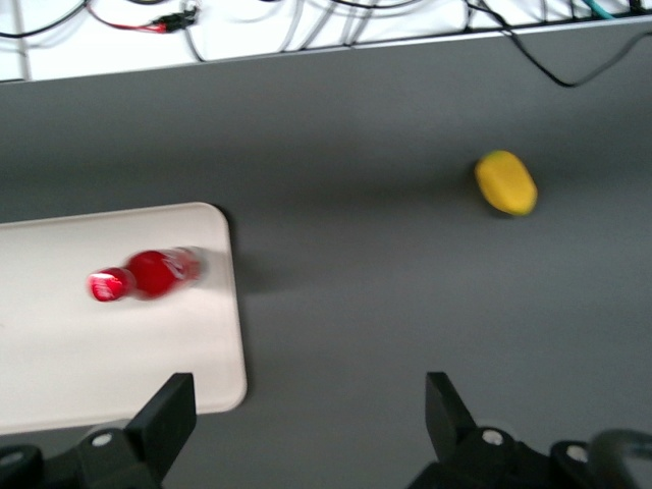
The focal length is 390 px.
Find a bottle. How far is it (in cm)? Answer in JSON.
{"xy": [153, 272], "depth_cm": 37.2}
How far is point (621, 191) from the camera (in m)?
0.50
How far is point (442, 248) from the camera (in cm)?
50.4
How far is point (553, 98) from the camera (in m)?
0.50
